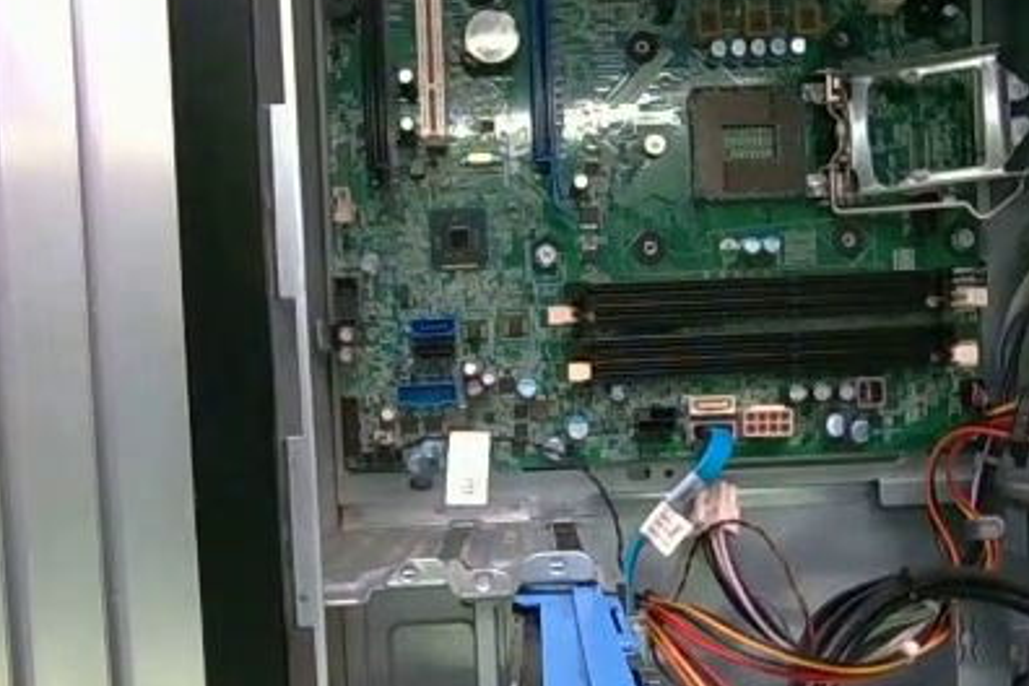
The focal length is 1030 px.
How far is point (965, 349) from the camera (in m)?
0.366
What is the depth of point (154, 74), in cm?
40.1
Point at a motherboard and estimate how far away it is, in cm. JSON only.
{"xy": [614, 248], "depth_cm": 38.4}
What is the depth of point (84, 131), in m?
0.402
